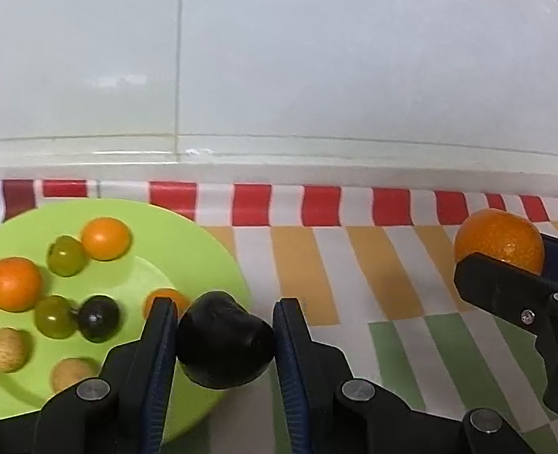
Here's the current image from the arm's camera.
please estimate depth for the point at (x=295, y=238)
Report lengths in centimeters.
36.7 centimetres

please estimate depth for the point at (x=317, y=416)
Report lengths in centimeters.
7.8 centimetres

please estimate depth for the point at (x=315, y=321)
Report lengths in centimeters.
30.0 centimetres

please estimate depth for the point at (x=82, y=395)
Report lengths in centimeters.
7.3 centimetres

